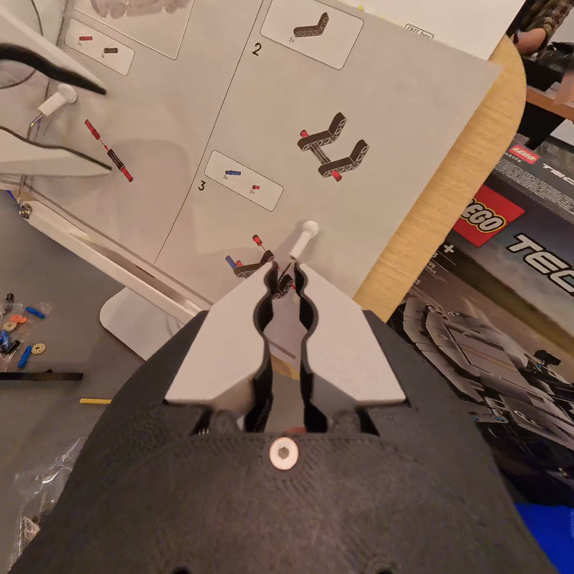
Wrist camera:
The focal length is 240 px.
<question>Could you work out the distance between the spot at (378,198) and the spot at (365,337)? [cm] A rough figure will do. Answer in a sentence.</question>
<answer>The distance of the spot at (378,198) from the spot at (365,337) is about 9 cm.</answer>
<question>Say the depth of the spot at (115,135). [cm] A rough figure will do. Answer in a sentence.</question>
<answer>The spot at (115,135) sits 17 cm from the camera.</answer>
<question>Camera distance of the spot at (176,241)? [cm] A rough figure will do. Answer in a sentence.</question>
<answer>Seen from the camera, the spot at (176,241) lies at a depth of 17 cm.</answer>
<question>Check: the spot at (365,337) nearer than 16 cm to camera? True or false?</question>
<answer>True.</answer>
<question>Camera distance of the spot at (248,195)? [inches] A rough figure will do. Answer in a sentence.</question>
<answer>Relative to the camera, the spot at (248,195) sits at a depth of 6 in.</answer>
